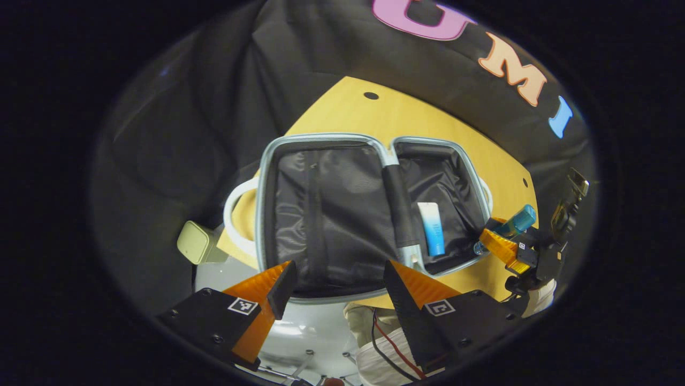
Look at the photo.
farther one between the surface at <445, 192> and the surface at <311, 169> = surface at <445, 192>
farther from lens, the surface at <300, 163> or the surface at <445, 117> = surface at <445, 117>
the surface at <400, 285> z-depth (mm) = 92
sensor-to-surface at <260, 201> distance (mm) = 237
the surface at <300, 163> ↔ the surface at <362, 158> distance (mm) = 118
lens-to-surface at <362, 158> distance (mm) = 321
